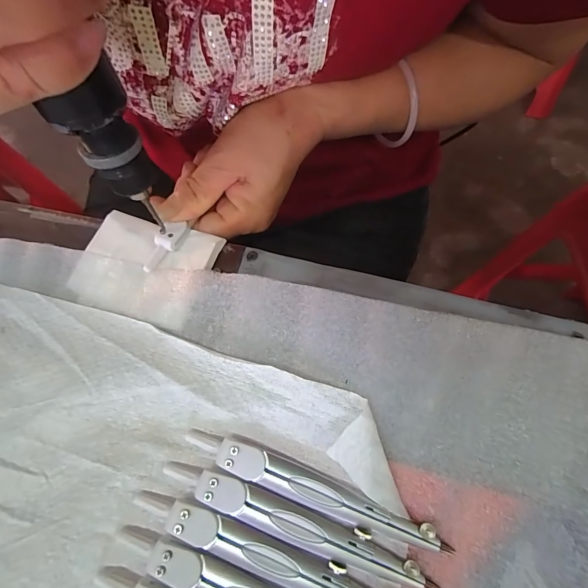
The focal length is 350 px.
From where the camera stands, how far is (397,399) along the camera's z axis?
156 millimetres

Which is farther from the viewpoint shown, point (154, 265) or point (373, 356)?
point (154, 265)

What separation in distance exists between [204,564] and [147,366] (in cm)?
9.6

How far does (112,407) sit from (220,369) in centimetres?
6.1

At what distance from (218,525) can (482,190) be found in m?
1.258

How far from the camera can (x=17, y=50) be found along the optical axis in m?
0.106

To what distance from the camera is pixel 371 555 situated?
0.151m

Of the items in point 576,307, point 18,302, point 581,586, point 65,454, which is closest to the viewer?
point 581,586

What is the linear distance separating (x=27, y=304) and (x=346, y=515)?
221mm

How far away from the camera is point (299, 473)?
0.165 metres

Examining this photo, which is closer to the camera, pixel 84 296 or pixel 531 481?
pixel 531 481

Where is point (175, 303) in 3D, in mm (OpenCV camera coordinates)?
(-68, 5, 200)

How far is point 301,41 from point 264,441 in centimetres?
20.0

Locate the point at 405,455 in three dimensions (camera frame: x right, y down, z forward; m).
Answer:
(0.053, 0.077, 0.164)

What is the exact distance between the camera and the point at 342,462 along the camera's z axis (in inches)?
6.19

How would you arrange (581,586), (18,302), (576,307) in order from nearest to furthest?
(581,586), (18,302), (576,307)

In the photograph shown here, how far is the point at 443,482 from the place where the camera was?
0.522ft

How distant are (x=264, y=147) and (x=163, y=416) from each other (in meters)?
0.165

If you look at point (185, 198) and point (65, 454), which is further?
point (185, 198)

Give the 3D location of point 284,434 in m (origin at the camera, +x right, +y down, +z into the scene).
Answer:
(-0.005, 0.070, 0.172)

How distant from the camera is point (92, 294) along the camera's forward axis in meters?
0.219

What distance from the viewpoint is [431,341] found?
149 mm

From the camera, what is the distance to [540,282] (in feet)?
3.158
